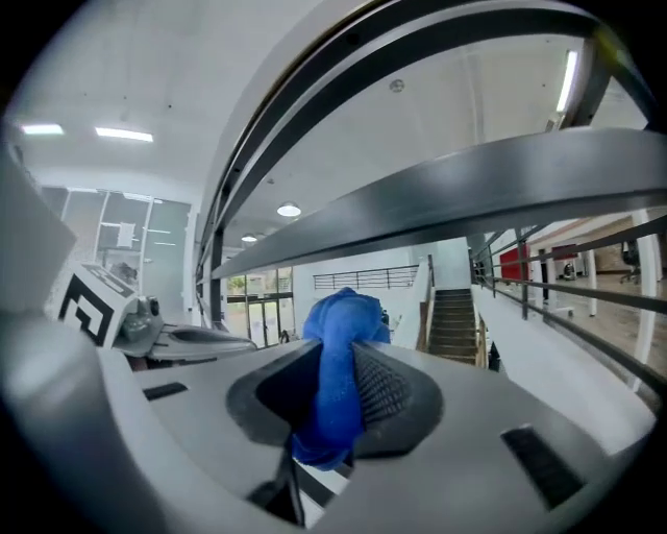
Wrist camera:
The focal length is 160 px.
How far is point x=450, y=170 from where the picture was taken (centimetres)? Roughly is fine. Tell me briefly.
The depth of point x=450, y=170 is 14 centimetres.

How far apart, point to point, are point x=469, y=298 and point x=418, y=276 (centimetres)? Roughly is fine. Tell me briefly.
The real-world distance between point x=469, y=298 and point x=418, y=276 is approximately 201 centimetres.

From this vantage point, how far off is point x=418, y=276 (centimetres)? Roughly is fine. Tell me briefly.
Along the camera's viewing axis, point x=418, y=276 is 398 centimetres out.

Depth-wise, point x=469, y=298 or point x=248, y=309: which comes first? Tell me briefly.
Checking point x=469, y=298 against point x=248, y=309, the one with less depth is point x=469, y=298.

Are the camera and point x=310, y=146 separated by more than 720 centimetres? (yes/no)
no

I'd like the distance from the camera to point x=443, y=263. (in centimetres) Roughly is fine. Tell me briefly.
The z-distance from the camera to point x=443, y=263 is 639 centimetres.

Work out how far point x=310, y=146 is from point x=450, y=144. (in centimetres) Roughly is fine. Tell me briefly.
Between point x=310, y=146 and point x=450, y=144, the distance is 349 centimetres.

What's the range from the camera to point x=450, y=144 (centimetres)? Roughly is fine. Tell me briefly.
The depth of point x=450, y=144 is 283 centimetres.

